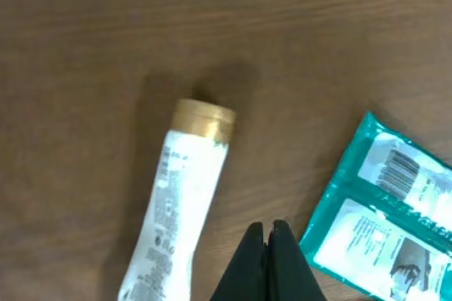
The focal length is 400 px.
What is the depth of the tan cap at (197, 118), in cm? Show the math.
True size ≈ 4.5 cm
Endpoints: (174, 112), (232, 127)
Size in pixels = √((232 - 174)² + (127 - 112)²) = 60 px
Distance from the camera = focal length × true size / size in pixels = 400 × 4.5 / 60 = 30.0 cm
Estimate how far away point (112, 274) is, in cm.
31.8
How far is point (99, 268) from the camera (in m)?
0.32
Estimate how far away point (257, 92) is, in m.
0.35
